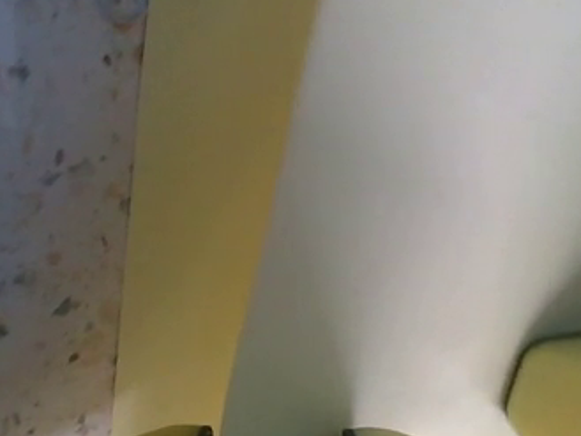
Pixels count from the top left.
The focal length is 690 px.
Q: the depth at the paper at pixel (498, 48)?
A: approx. 8.5 centimetres
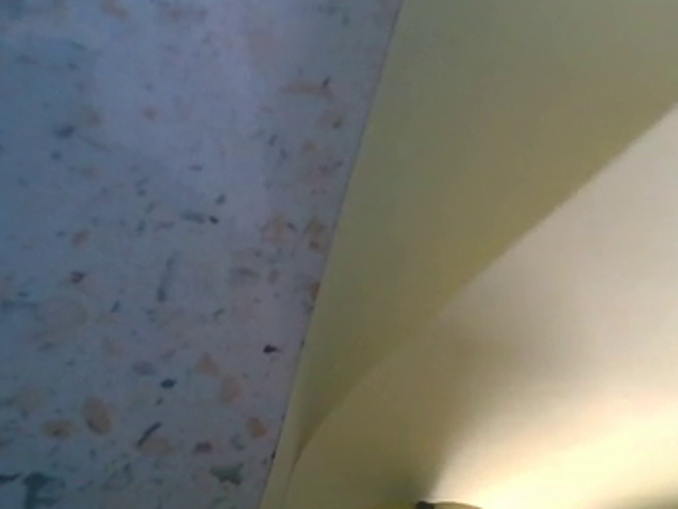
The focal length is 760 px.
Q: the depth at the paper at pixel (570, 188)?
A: approx. 8.1 centimetres
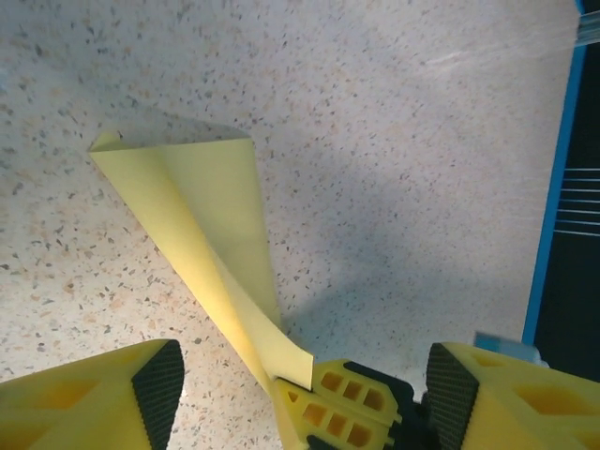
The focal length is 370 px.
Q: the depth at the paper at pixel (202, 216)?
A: approx. 18.4 centimetres
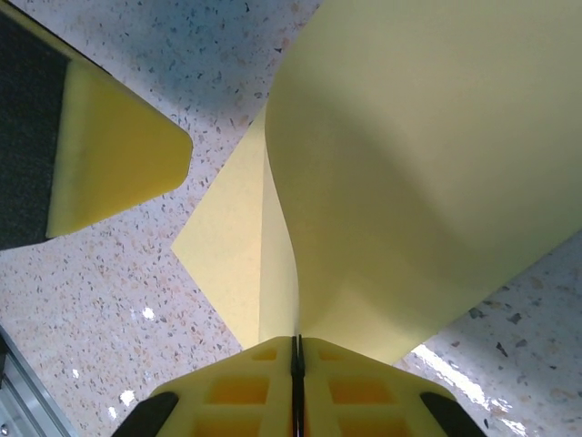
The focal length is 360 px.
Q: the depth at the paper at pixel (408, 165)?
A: approx. 10.7 centimetres
